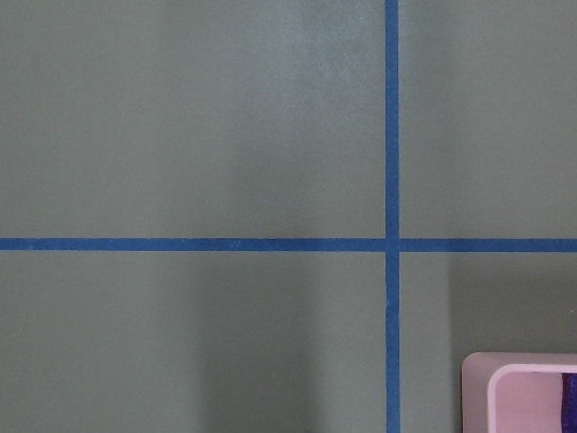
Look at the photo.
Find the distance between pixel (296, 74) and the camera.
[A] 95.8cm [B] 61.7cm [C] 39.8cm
C
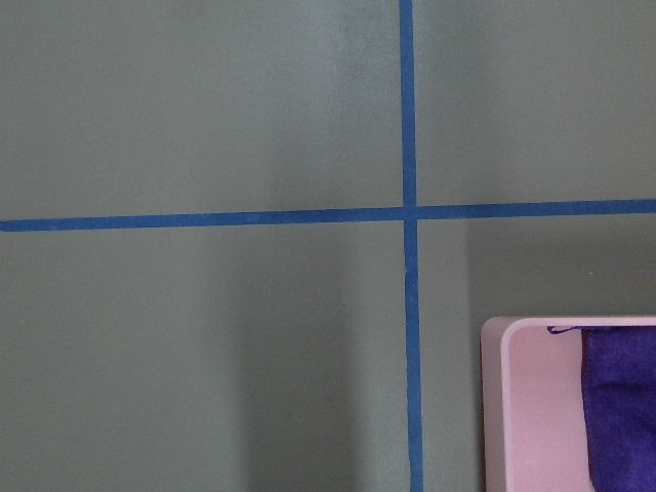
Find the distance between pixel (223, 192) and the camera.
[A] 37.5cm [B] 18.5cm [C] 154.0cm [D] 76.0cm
A
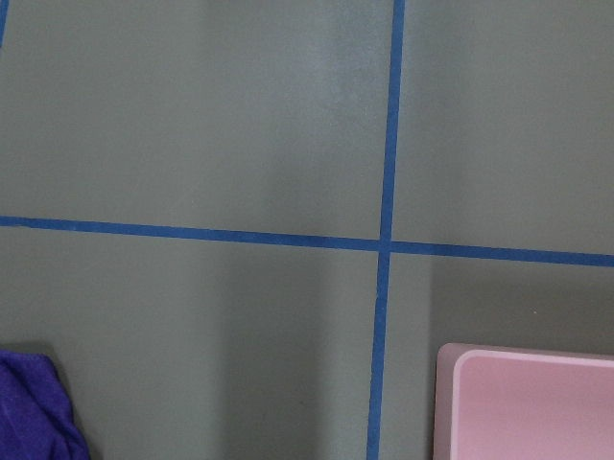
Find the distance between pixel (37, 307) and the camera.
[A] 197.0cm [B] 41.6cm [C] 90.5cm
B
